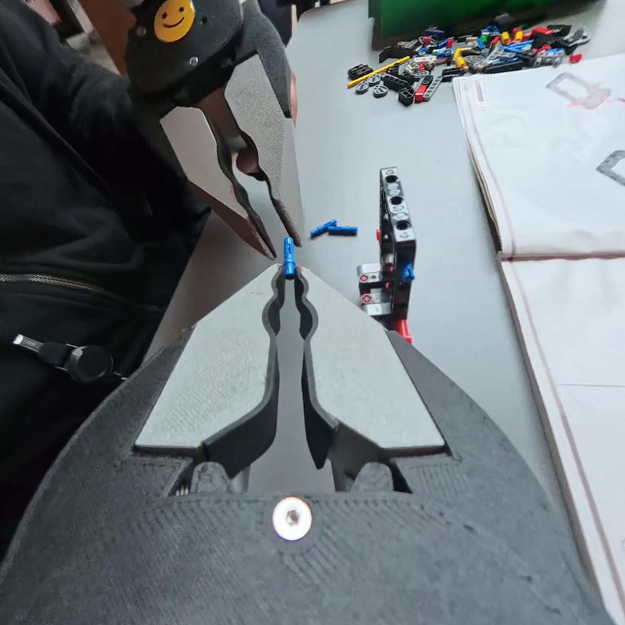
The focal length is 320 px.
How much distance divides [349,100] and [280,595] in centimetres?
44.9

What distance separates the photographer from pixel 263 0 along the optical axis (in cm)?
91.8

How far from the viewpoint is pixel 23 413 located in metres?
0.21

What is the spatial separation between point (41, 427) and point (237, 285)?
0.594 feet

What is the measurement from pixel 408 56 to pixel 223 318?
47.8cm

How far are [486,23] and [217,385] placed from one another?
22.52 inches

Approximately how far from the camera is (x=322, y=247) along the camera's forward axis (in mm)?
258

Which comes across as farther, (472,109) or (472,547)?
(472,109)

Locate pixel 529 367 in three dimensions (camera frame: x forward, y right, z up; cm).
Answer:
(18.1, 11.5, -2.8)

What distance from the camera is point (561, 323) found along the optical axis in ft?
0.62

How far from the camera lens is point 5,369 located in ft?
0.67

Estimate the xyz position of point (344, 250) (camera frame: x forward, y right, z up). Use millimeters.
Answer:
(253, 24, 50)

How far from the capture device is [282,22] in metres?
1.03

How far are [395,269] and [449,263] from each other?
10.3cm

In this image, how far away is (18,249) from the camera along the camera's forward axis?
230mm

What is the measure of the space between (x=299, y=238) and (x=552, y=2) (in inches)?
20.58

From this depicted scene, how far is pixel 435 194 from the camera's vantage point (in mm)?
268

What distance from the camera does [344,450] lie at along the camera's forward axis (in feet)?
0.23

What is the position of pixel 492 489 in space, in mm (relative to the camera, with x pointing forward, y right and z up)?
(62, 32, -32)

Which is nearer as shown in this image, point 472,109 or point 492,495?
point 492,495
